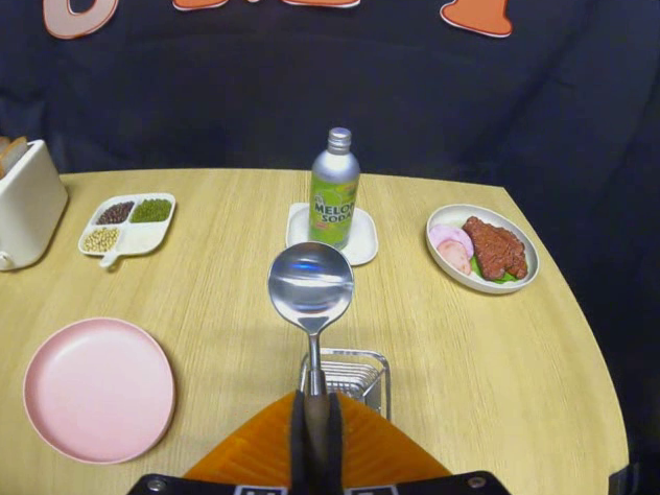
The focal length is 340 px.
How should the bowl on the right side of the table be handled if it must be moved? It should be held by the rim and kept level so that its contents do not spill.
What's the camera's distance to the point seen at (496, 369)? I need it in inches. About 14.4 inches.
Tell me the distance between the spot at (359, 26) and the spot at (306, 0). I need it in inches. About 4.4 inches.
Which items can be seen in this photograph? A spoon, a melon soda bottle, a white tray, a pink plate, a divided dish of beans, a bowl of food, a wire basket and part of a white appliance are visible on or above a wooden table.
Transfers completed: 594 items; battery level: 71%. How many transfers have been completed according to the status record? According to the record, 594 items have been transferred.
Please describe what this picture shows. The picture shows a gripper with orange fingers holding a metal spoon above a light wooden table set with dishes, food items and a melon soda bottle, in front of a dark cloth backdrop.
How far off is the spot at (559, 322) from the point seen at (496, 369)? I need it in inches. About 6.4 inches.
